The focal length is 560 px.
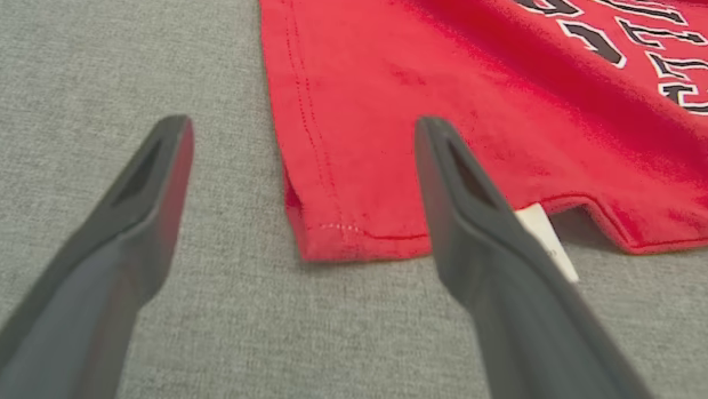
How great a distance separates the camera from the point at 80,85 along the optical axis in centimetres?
20.6

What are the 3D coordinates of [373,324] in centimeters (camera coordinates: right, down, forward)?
(0.5, 3.7, 17.8)

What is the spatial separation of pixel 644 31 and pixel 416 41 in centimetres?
15.4

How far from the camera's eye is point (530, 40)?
0.863ft

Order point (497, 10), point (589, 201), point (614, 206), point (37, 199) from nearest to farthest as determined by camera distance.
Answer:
point (37, 199)
point (589, 201)
point (614, 206)
point (497, 10)

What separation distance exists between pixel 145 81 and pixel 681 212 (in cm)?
21.4

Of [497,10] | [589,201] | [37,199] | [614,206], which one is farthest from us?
[497,10]

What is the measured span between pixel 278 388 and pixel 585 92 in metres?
0.19

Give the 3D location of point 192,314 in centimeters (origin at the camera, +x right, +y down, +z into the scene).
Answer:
(-4.7, 3.3, 16.5)

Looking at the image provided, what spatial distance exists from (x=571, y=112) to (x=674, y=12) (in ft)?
0.56

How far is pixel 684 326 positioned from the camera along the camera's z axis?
0.679 feet

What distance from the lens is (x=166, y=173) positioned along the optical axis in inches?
3.42

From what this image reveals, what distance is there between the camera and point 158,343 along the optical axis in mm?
159

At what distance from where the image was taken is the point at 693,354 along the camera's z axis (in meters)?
0.20

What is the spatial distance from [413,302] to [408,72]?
107 mm

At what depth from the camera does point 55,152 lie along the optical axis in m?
0.18

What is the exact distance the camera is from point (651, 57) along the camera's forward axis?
310 mm

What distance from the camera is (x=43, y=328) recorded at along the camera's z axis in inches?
2.55

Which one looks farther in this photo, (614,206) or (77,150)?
(614,206)

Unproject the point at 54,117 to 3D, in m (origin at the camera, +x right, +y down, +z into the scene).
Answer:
(-0.111, -0.030, 0.193)

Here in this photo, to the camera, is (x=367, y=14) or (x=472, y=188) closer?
(x=472, y=188)

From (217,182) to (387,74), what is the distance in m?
0.10

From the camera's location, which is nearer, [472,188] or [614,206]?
[472,188]
